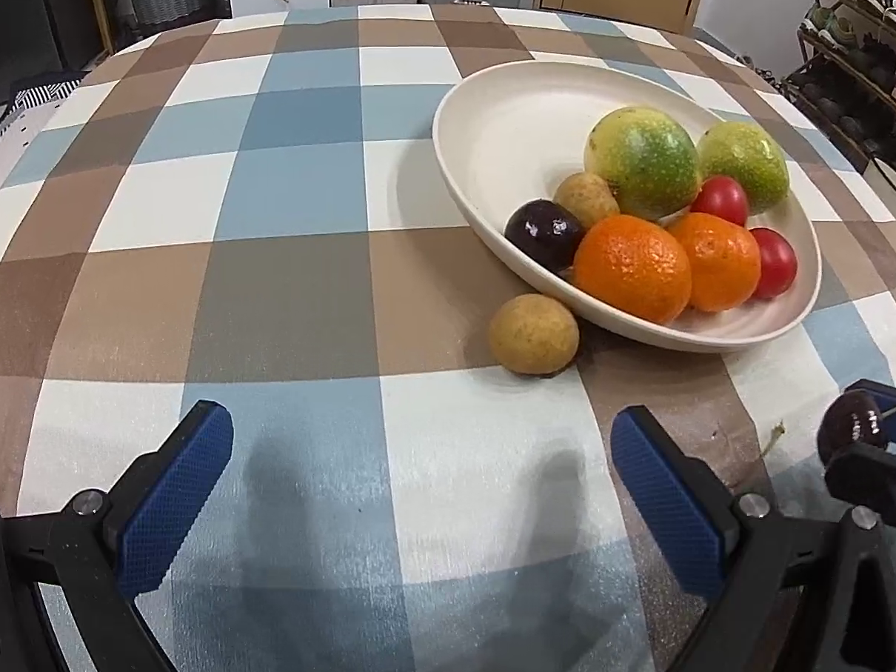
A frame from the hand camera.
How wide is the tan fruit where the fingers would close on it? Just about 32 mm.
Farther one, the tan fruit or the cloth? The more distant is the cloth.
